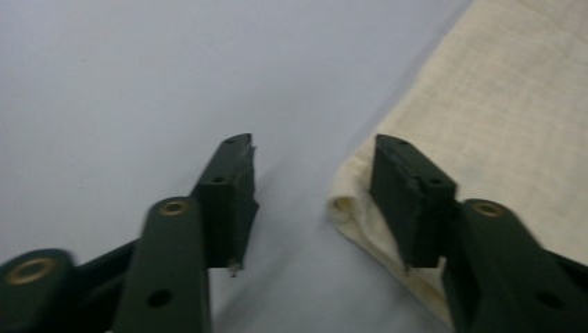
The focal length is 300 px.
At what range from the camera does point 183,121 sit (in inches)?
5.21

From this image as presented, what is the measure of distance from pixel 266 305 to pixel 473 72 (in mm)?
135

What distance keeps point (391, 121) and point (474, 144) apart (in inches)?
1.33

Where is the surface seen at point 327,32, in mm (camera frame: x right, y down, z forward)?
(19, -70, 157)

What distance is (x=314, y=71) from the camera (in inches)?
5.67

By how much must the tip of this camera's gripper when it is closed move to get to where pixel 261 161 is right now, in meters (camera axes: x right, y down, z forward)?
(-0.023, -0.008, 0.008)

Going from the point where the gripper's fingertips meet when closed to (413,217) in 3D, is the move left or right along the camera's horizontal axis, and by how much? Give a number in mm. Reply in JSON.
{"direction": "right", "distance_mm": 20}

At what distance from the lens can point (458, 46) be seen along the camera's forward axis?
0.147 metres

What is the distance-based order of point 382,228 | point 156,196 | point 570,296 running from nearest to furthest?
point 570,296 < point 382,228 < point 156,196

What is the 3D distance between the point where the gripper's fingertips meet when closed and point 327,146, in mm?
18

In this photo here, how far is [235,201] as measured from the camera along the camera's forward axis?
77 millimetres

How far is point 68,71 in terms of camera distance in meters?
0.151

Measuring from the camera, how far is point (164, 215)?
7.0 centimetres

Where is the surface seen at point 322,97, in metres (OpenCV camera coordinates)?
(0.013, -0.031, 0.136)

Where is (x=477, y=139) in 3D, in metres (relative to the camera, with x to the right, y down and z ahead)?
(0.075, -0.011, 0.121)

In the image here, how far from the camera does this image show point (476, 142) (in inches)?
4.74

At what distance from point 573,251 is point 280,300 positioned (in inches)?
3.82

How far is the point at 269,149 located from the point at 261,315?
61 mm

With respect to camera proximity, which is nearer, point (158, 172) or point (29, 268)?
point (29, 268)

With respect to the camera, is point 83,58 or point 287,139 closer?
point 287,139

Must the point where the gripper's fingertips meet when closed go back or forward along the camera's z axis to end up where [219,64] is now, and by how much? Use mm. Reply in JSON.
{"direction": "forward", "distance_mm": 36}

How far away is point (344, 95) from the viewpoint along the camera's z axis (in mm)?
136

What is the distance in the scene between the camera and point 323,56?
0.149 metres

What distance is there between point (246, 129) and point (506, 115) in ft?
0.365

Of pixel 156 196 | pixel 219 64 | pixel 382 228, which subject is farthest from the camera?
pixel 219 64

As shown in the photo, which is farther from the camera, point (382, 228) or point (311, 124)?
point (311, 124)

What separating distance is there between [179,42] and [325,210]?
0.119 meters
